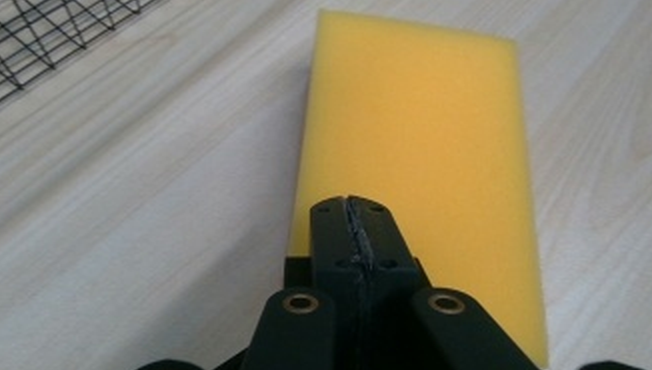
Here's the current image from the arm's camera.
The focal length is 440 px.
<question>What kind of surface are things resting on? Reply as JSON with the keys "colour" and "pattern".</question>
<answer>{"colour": "pale greyish beige", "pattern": "wood grain"}</answer>
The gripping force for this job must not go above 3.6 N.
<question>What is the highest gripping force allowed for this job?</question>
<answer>The highest gripping force allowed is 3.6 N.</answer>
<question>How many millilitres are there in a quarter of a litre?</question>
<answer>250 millilitres</answer>
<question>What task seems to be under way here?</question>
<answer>The gripper seems to be approaching or handling the yellow block.</answer>
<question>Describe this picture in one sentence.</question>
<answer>A closed black gripper is positioned over a yellow foam-like block on a pale wood-grain surface, with part of a black wire mesh object in the top left corner.</answer>
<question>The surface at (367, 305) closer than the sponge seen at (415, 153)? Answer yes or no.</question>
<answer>yes</answer>
